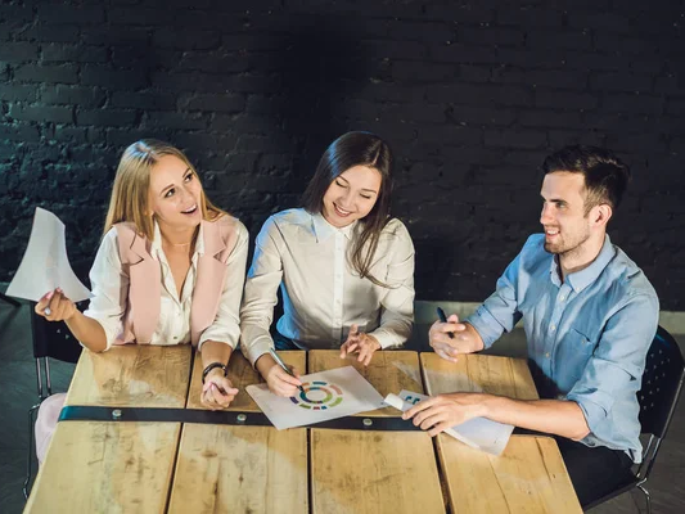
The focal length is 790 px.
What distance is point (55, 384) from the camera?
3.32 metres

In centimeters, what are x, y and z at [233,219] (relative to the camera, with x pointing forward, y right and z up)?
(249, -34, 12)

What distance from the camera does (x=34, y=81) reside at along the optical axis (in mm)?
3490

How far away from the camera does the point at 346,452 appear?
1.82 metres

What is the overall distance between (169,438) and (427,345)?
6.74 ft

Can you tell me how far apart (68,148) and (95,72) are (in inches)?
14.9

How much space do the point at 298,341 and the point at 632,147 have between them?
183 centimetres

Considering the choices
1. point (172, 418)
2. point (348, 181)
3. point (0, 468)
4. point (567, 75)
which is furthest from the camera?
point (567, 75)

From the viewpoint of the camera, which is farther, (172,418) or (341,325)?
(341,325)

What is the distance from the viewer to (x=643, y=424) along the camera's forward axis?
7.63 feet

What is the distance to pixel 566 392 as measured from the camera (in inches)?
89.6

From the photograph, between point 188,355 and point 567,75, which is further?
point 567,75

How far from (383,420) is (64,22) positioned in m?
2.38

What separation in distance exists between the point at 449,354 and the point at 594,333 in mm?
403

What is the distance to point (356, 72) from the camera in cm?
342

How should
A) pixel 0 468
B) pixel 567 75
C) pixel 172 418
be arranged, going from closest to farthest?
pixel 172 418 → pixel 0 468 → pixel 567 75

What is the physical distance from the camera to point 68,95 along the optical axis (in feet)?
11.5

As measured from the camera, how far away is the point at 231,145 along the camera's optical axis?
3.59 meters

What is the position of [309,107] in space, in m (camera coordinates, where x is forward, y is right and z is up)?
(3.48, -0.15, 0.66)

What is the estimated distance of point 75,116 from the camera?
11.6 feet

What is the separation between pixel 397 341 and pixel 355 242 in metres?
0.36

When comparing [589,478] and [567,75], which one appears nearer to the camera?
[589,478]

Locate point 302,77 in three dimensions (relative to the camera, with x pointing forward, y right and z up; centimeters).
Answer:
(343, -17, 78)
